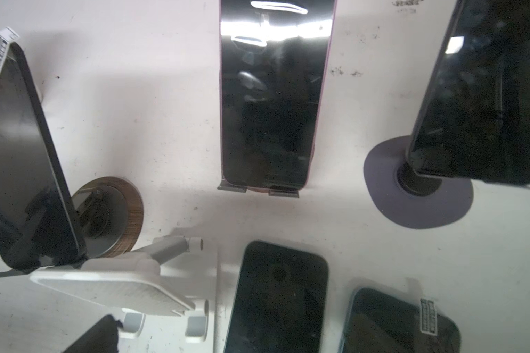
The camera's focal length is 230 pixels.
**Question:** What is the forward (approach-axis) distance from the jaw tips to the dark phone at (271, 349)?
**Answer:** 4.8 centimeters

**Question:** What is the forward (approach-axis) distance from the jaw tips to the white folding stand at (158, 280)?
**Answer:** 2.2 centimeters

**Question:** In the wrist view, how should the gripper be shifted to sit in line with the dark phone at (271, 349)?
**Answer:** Right by 3.0 centimeters, down by 9.4 centimeters

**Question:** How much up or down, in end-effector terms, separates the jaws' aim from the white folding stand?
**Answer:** Up by 0.1 centimeters

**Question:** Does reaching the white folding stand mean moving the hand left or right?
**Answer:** Left

